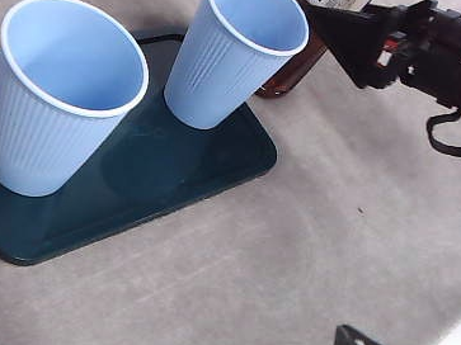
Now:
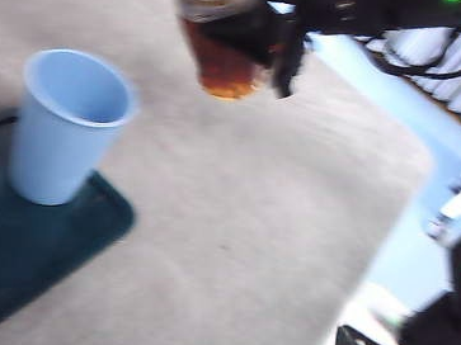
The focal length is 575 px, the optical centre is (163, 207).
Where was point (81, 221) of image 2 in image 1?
[224, 150]
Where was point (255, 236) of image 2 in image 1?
[395, 207]
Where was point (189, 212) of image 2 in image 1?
[331, 166]
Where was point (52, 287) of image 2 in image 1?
[186, 206]
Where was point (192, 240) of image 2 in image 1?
[328, 195]
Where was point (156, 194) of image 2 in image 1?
[301, 141]
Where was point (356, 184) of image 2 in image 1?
out of view
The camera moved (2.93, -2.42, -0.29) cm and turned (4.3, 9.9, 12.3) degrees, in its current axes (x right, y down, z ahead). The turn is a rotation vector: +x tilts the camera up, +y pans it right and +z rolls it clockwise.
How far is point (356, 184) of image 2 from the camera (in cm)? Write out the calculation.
In image 1: out of view, so can't triangulate
Estimated depth ~ 74.8 cm
